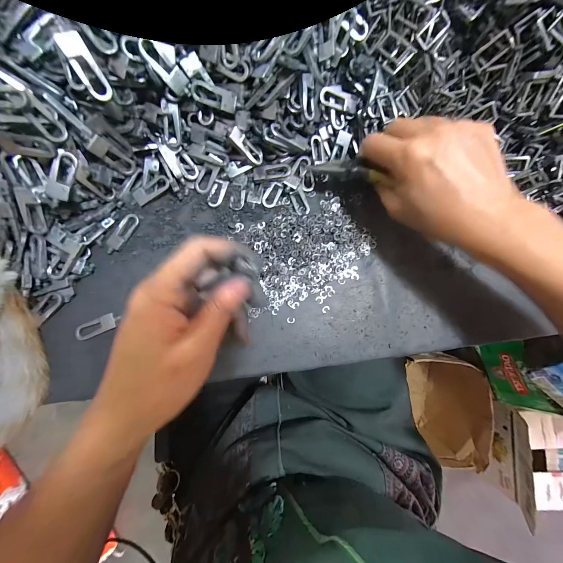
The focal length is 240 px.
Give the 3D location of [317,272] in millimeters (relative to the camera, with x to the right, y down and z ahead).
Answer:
(37, -9, 243)

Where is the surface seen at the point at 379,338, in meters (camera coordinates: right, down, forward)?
(0.099, 0.058, 0.242)

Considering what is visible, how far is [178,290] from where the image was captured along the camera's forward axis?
139 millimetres

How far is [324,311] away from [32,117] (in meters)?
0.29

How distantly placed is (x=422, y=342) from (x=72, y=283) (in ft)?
1.14

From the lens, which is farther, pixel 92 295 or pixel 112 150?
pixel 92 295

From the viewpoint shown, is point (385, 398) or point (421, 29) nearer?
point (421, 29)

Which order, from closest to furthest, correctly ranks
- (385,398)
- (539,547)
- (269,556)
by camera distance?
(269,556), (385,398), (539,547)

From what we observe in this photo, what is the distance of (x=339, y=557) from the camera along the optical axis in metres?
0.16

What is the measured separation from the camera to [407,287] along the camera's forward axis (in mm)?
249

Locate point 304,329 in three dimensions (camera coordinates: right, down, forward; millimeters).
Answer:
(24, 49, 240)

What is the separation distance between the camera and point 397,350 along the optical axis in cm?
24.4

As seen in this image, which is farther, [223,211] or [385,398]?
[385,398]

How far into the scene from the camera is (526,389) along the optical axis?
23.93 inches

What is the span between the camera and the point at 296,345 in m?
0.24

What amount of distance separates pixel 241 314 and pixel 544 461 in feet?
3.68

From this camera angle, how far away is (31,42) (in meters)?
0.17

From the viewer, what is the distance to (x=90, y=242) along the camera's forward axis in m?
0.23

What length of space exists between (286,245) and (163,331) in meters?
0.14

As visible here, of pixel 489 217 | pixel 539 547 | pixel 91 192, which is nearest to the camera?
pixel 489 217

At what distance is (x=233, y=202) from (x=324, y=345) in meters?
0.17

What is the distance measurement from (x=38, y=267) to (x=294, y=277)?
233mm

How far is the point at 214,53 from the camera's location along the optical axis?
196 mm
